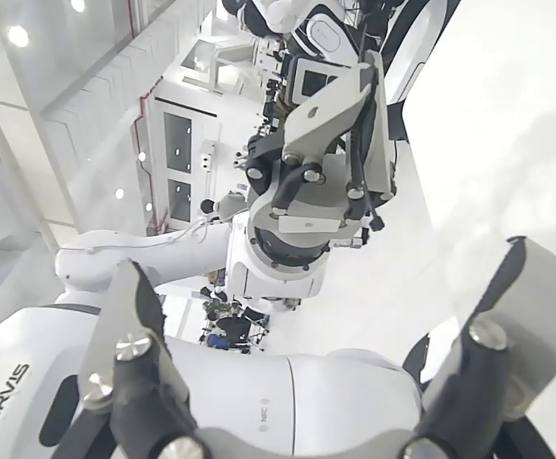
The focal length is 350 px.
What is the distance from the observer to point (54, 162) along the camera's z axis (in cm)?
412.5

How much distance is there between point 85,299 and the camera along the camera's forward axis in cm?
53.4

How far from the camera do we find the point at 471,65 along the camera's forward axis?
14.44 inches

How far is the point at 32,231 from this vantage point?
4.729 m

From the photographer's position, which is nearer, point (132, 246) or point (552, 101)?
point (552, 101)

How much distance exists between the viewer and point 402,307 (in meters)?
1.684

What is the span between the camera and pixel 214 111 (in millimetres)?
5622

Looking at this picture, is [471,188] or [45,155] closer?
[471,188]

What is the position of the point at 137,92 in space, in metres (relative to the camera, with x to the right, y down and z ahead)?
(-2.051, -2.072, 5.305)

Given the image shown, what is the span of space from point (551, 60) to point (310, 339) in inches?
122.27

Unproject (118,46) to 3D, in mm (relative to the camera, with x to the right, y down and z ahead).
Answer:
(-2265, -2672, 5173)

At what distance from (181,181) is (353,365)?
5.972 metres

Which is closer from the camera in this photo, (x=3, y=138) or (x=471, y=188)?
(x=471, y=188)

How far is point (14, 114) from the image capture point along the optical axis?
3811 mm

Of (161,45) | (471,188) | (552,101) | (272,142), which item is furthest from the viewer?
(161,45)

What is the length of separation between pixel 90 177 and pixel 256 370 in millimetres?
5345

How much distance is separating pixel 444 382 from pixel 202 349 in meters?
0.480

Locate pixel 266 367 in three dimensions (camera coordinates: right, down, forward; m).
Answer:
(-0.010, 0.202, 0.472)

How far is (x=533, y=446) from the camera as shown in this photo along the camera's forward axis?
6.7cm

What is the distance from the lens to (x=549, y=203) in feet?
0.727

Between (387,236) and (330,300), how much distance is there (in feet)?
3.494

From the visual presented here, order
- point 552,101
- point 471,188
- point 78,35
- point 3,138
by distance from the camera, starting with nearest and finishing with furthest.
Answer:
point 552,101 → point 471,188 → point 3,138 → point 78,35

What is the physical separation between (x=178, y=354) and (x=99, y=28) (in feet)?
18.390
